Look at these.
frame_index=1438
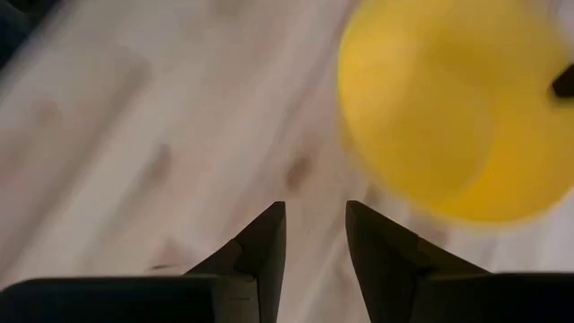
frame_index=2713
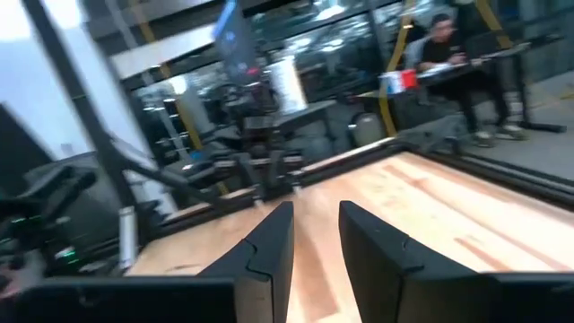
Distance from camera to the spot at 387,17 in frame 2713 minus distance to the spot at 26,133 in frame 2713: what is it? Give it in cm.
The spot at 387,17 in frame 2713 is farther by 86.4 cm.
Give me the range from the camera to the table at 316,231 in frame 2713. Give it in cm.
Looks like 54.9 cm.
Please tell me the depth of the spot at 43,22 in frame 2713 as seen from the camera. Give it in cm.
64.6 cm.
